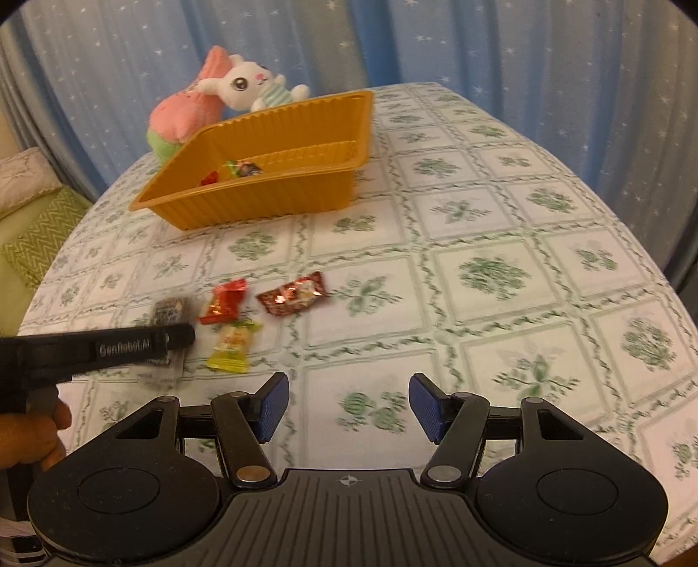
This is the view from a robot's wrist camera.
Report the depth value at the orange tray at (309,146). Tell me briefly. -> Roughly 16.5 inches from the viewpoint.
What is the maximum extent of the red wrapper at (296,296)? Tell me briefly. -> Somewhere around 1.8 inches.
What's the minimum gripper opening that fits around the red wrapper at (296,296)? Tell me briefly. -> Roughly 0.9 inches.
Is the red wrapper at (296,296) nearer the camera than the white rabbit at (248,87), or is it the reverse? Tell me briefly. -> The red wrapper.
